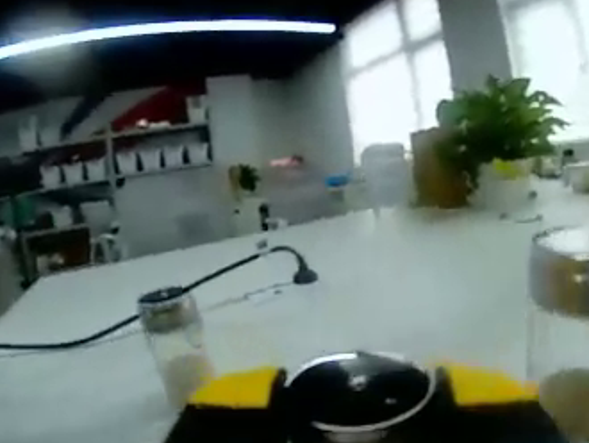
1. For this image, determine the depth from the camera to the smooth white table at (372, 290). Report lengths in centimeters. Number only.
46.5
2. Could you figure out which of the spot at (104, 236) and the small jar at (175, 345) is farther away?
spot at (104, 236)
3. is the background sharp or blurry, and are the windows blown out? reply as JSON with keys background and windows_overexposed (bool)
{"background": "blurry", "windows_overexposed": true}
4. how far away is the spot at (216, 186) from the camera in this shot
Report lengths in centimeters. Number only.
148.8
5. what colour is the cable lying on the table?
The cable is black.
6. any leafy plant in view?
yes, near the windows
